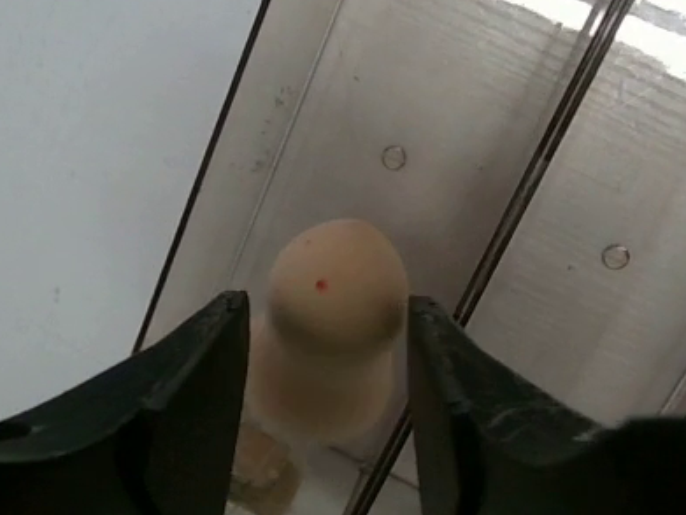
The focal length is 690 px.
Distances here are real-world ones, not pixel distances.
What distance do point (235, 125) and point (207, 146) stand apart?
1.4 cm

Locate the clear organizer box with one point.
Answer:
(537,67)

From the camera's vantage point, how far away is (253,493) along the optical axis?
222 mm

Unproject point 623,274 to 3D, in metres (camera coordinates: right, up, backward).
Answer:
(0.090, -0.005, -0.221)

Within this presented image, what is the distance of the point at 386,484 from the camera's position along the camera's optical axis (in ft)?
0.814

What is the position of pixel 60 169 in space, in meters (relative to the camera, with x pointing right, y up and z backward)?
(-0.108, 0.034, -0.262)

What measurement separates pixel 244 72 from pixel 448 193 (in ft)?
0.267

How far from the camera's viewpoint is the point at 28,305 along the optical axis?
0.280m

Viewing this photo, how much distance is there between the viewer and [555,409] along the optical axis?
8.6 centimetres

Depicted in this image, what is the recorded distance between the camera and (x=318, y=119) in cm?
23.3

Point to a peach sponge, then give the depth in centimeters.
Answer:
(334, 314), 14.9 centimeters

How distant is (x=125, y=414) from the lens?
83 millimetres

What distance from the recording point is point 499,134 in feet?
0.720

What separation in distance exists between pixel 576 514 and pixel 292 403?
12.3cm

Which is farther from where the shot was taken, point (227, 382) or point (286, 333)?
point (286, 333)

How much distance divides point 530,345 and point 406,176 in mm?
71

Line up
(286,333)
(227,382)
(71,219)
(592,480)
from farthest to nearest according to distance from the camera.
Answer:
1. (71,219)
2. (286,333)
3. (227,382)
4. (592,480)

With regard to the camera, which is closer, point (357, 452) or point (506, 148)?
point (506, 148)

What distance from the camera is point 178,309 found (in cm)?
26.3
